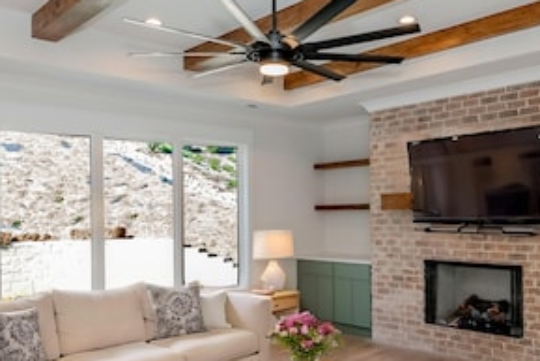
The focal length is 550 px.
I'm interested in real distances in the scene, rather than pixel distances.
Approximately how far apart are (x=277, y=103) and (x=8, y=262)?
2912mm

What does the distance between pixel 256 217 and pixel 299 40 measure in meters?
3.46

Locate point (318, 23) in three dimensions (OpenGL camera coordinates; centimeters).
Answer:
(26, 79, -283)

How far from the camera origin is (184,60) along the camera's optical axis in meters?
4.98

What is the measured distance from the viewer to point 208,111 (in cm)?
588

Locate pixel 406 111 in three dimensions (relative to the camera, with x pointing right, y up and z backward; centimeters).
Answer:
(142, 70, -554)

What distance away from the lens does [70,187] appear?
4.96m

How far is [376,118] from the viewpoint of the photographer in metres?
5.85

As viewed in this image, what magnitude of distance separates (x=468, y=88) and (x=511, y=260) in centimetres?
162

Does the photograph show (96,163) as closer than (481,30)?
No

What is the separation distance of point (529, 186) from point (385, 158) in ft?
5.30

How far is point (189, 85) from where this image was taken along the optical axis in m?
5.08

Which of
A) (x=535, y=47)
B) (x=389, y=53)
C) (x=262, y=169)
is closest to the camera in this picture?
(x=535, y=47)

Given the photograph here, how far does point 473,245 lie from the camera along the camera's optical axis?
4.93m

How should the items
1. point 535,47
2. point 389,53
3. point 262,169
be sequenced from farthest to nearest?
point 262,169, point 389,53, point 535,47

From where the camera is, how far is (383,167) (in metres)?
5.74

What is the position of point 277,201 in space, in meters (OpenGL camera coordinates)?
(0.12, -0.26, -6.50)

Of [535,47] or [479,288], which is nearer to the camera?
[535,47]

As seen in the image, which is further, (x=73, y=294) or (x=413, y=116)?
(x=413, y=116)

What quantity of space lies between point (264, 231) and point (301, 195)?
92 cm

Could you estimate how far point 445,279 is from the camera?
5.26 metres

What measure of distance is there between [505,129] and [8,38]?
12.9 ft

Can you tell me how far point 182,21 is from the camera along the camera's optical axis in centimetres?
416
